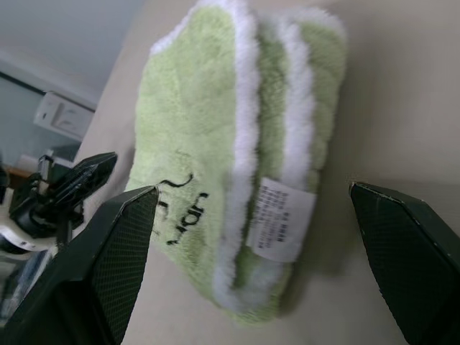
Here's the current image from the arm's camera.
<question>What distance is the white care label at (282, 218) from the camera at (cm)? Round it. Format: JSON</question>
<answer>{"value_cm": 9}</answer>
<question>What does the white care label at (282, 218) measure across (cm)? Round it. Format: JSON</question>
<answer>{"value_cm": 2}</answer>
